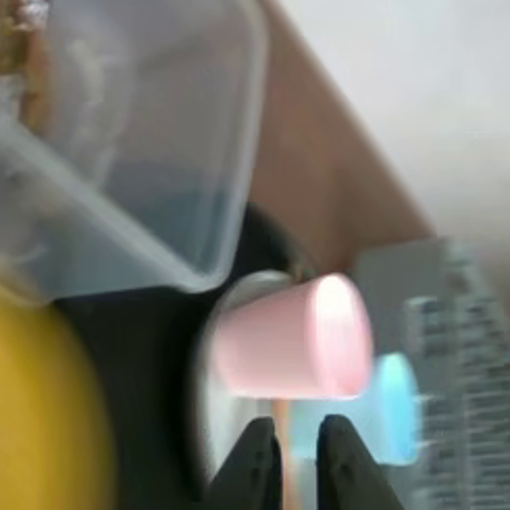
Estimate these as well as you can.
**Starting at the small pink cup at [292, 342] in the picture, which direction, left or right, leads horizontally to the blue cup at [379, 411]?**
right

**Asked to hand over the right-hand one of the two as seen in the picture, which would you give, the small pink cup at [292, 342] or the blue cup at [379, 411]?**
the blue cup

